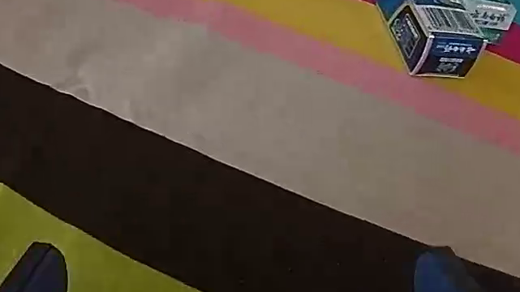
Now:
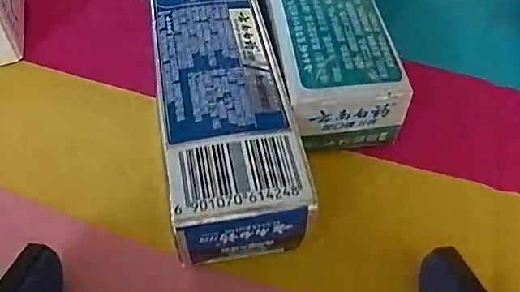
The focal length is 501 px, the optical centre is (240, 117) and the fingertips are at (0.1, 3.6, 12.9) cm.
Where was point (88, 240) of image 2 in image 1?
[348, 59]
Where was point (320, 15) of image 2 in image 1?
out of view
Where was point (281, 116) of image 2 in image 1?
[462, 5]
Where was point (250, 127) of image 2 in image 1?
[450, 6]
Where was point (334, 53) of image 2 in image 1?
out of view
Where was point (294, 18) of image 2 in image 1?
out of view
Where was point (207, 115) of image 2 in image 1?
out of view
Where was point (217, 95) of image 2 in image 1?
out of view
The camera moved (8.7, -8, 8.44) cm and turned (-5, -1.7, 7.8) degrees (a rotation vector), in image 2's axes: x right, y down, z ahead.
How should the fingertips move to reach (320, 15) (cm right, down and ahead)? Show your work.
In image 1: out of view, so can't triangulate
Estimated depth ≈ 13.0 cm
Right of the camera = (x - centre x) * depth / focal length = (320 - 240) * 13.0 / 501 = 2.1 cm
Down from the camera = (y - centre y) * depth / focal length = (15 - 117) * 13.0 / 501 = -2.6 cm
From the fingertips = (right, down, depth) - fingertips = (2.1, -2.6, 13.0) - (0.1, 3.6, 12.9) = (2.0, -6.2, 0.1) cm
Between the fingers? no
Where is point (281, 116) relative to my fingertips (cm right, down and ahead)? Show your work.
In image 1: (462, 5)
Lens distortion: too large to triangulate
Estimated depth ≈ 11.1 cm
Right of the camera = (x - centre x) * depth / focal length = (281 - 240) * 11.1 / 501 = 0.9 cm
Down from the camera = (y - centre y) * depth / focal length = (116 - 117) * 11.1 / 501 = 0.0 cm
From the fingertips = (right, down, depth) - fingertips = (0.9, 0.0, 11.1) - (0.1, 3.6, 12.9) = (0.8, -3.6, -1.8) cm
Between the fingers? no
